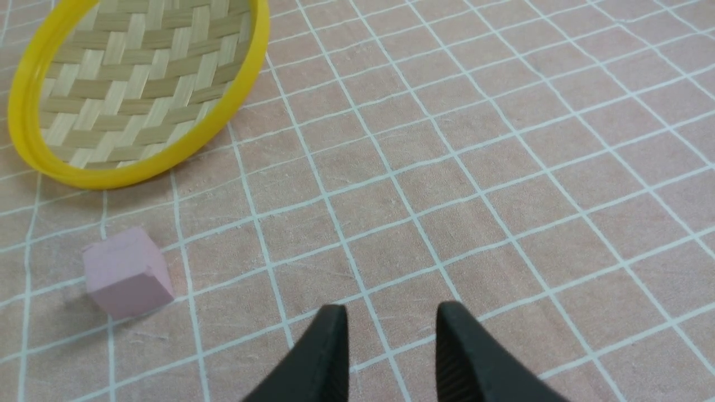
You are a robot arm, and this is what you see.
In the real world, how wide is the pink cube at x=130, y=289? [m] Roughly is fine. approximately 0.04 metres
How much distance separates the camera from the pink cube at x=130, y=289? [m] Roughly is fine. approximately 0.28 metres
